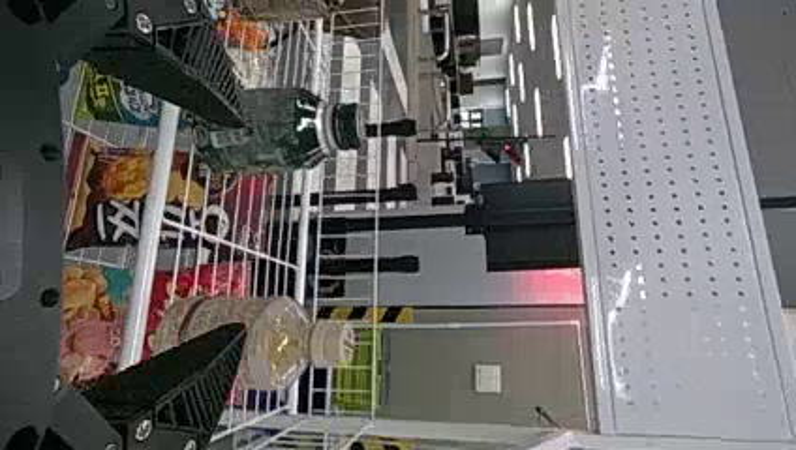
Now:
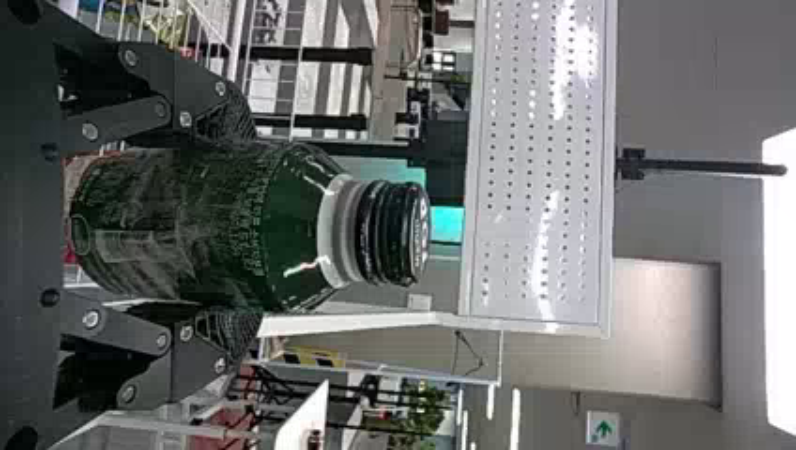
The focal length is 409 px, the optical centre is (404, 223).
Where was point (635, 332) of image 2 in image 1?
hidden
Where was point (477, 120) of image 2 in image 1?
[585, 197]
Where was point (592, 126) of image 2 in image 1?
[725, 189]
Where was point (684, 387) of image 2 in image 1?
out of view
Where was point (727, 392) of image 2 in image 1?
out of view
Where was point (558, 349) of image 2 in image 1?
hidden
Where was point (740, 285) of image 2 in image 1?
out of view
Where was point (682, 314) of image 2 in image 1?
out of view
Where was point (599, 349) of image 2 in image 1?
hidden
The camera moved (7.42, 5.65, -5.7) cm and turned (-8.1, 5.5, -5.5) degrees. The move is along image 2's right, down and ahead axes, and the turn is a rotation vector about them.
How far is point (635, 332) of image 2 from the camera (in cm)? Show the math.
Match in image 1: hidden, so can't triangulate
Estimated depth ~ 205.2 cm
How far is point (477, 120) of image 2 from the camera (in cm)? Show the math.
Match in image 1: (585, 197)
Lens distortion: small
Corrected for the turn = (585, 197) rotated by (8.1, -5.5, 5.5) degrees = (547, 156)
Disparity in x = 547 - 477 = 70 px
Pixels from centre = 547 - 404 = 143 px
Depth = (focal length * move right - pixels from centre * move ahead) / disparity = (409 * 7.42 - 143 * (-5.7)) / 70 = (3034.78 - (-815.1)) / 70 = 3849.88 / 70 = 55.0 cm
